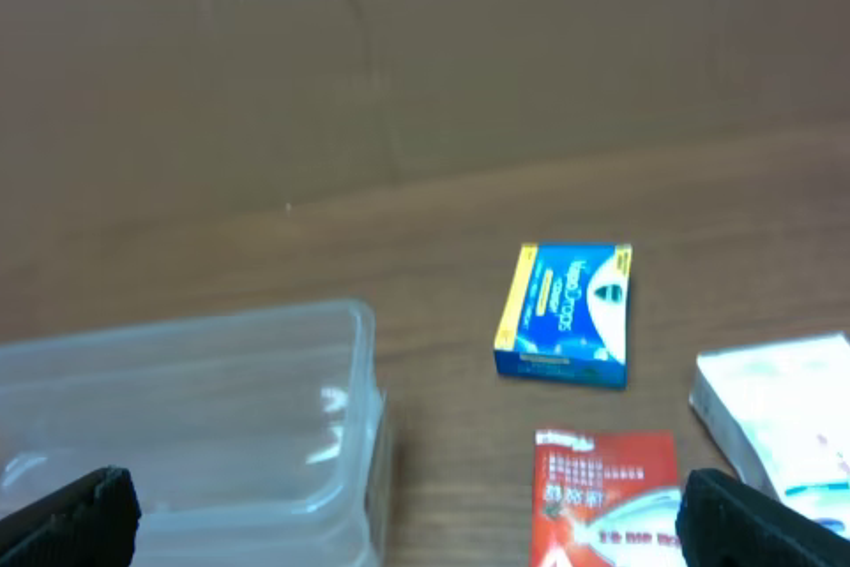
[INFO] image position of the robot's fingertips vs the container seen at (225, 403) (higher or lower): lower
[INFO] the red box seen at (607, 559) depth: 0.256 m
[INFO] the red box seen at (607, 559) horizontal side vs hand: right
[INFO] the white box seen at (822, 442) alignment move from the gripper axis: right: 0.198 m and down: 0.104 m
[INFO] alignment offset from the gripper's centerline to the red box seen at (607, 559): right: 0.093 m and down: 0.144 m
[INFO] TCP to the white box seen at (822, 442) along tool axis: 0.143 m
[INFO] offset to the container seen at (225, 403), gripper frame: left: 0.119 m, down: 0.157 m and forward: 0.247 m
